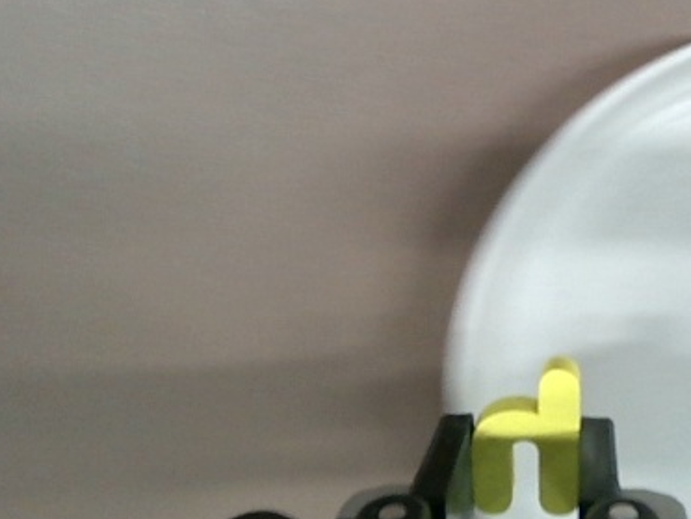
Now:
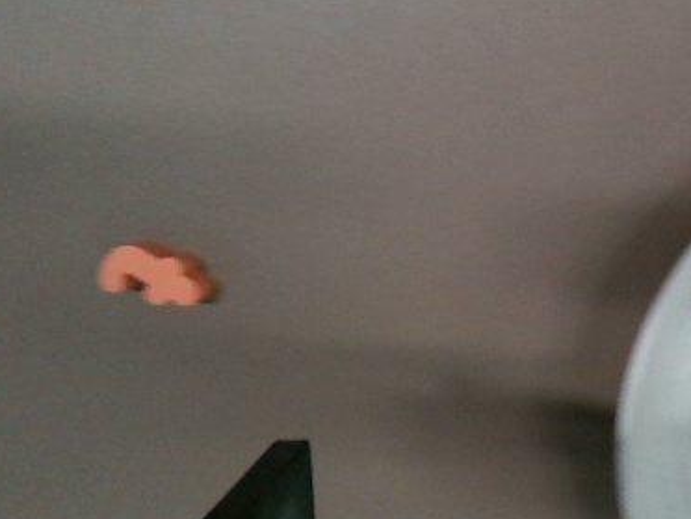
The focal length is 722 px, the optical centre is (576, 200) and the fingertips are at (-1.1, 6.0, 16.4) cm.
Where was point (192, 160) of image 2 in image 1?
out of view
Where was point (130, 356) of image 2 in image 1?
out of view
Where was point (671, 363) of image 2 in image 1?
[510, 296]
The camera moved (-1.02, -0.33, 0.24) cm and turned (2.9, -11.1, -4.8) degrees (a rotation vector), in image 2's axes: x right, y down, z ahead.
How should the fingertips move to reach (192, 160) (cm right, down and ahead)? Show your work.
Match in image 1: out of view, so can't triangulate
Depth by eye ≈ 22.0 cm
Right of the camera = (x - centre x) × depth / focal length = (192 - 576) × 22.0 / 722 = -11.7 cm
Down from the camera = (y - centre y) × depth / focal length = (160 - 200) × 22.0 / 722 = -1.2 cm
From the fingertips = (right, down, depth) - fingertips = (-11.7, -1.2, 22.0) - (-1.1, 6.0, 16.4) = (-10.6, -7.2, 5.6) cm
If I closed now, would that point be between the fingertips? no
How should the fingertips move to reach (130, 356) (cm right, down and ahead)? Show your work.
Match in image 1: out of view, so can't triangulate
Depth by eye ≈ 23.2 cm
Right of the camera ≈ -14.5 cm
Down from the camera ≈ 5.1 cm
From the fingertips = (right, down, depth) - fingertips = (-14.5, 5.1, 23.2) - (-1.1, 6.0, 16.4) = (-13.4, -0.9, 6.8) cm
If I closed now, would that point be between the fingertips? no
